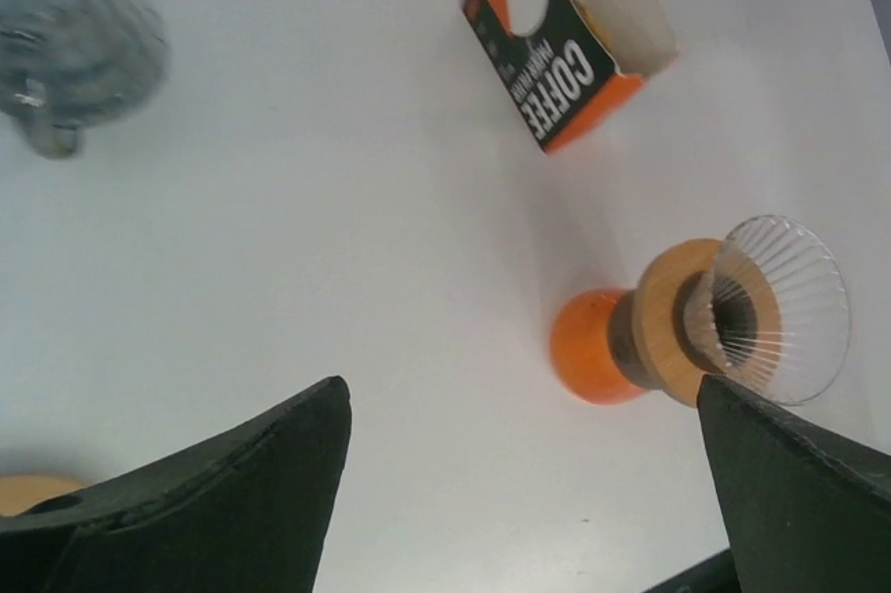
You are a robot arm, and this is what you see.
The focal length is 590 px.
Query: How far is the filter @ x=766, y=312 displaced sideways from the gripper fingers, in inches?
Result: Should be 5.5 in right.
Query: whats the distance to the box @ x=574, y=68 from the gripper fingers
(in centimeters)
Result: Distance is 29.2 cm.
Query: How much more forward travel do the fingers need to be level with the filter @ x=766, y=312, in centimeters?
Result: Roughly 14.3 cm.
